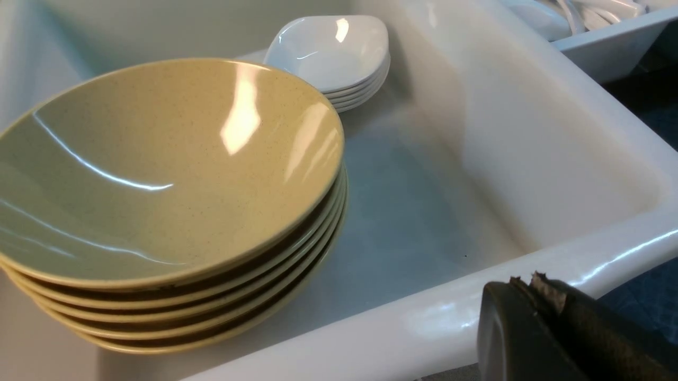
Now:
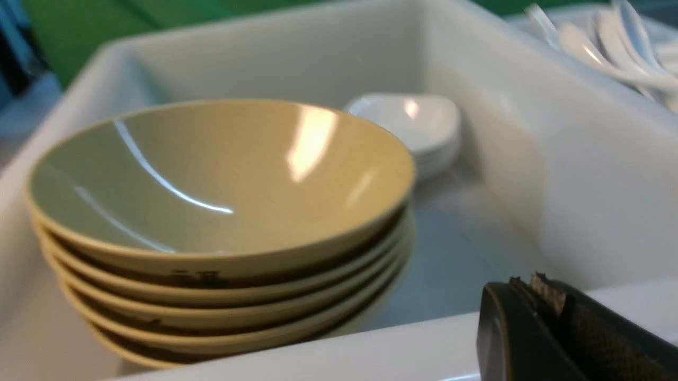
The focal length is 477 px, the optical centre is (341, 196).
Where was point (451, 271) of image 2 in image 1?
[389, 200]
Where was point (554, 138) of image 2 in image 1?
[472, 71]
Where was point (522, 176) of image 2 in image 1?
[448, 101]
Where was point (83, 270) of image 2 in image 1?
[55, 297]
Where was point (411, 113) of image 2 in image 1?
[343, 37]
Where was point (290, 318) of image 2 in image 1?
[246, 299]
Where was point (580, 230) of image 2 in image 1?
[497, 157]
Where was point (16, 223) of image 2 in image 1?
out of view
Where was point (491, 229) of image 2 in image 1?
[424, 152]
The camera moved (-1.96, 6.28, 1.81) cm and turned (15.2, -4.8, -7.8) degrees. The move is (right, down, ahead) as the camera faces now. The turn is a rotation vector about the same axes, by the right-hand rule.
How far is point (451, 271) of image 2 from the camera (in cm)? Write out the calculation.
Match in image 1: (389, 200)
Lens distortion: small
Without the rotation = (389, 200) rotated by (-15.2, 4.8, 7.8) degrees = (423, 340)
Parallax in y = 340 − 271 = 69 px
Pixels from centre = 340 − 196 = 144 px
Depth = (focal length × move down − pixels from centre × move ahead) / parallax = (477 × 6.28 − 144 × 1.81) / 69 = (2995.56 − 260.64) / 69 = 2734.92 / 69 = 39.6 cm
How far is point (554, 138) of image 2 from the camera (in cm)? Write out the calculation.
Match in image 1: (472, 71)
Lens distortion: small
Without the rotation = (472, 71) rotated by (-15.2, 4.8, 7.8) degrees = (519, 220)
Parallax in y = 220 − 138 = 82 px
Pixels from centre = 220 − 196 = 24 px
Depth = (focal length × move down − pixels from centre × move ahead) / parallax = (477 × 6.28 − 24 × 1.81) / 82 = (2995.56 − 43.44) / 82 = 2952.12 / 82 = 36.0 cm
